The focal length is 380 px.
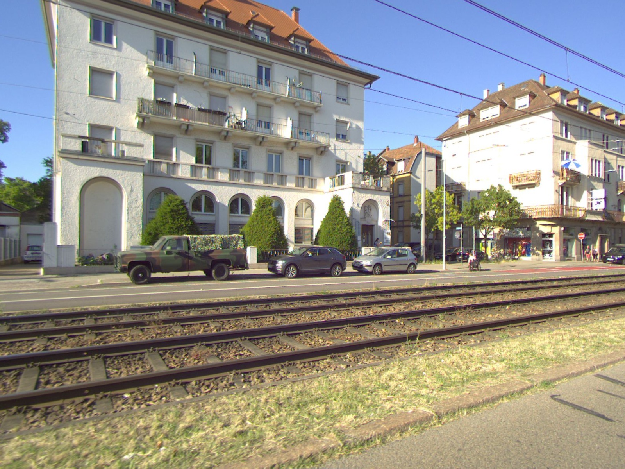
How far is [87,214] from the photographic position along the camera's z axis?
21.0 metres

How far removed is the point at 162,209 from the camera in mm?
21380

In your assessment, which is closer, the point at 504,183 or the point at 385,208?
the point at 385,208

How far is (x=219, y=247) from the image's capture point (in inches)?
683

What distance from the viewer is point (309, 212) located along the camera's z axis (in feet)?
106

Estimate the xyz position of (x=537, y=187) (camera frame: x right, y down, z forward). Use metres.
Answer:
(24.04, -4.83, 40.85)

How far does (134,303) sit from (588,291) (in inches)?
512

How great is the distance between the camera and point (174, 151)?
87.2ft

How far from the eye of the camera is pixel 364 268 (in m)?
21.8

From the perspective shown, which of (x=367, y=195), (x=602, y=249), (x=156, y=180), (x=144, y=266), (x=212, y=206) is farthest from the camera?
(x=602, y=249)

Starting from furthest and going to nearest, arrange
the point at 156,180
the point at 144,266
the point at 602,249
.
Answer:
1. the point at 602,249
2. the point at 156,180
3. the point at 144,266

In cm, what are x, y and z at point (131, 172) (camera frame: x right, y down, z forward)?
(-1008, -332, 2155)

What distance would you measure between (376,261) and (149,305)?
50.3ft

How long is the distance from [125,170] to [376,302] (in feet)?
57.6

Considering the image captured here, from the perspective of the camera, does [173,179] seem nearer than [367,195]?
Yes

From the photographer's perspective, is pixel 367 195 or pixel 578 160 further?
pixel 578 160

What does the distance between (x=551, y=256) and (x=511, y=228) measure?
4892 mm

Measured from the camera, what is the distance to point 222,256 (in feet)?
58.1

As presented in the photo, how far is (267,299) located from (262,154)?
21.8 meters

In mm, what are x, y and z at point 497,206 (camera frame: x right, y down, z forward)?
(17986, -2549, 37169)

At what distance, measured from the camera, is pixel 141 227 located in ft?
69.7

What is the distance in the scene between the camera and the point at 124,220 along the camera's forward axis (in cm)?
2135

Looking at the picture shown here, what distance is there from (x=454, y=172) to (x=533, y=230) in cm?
1285
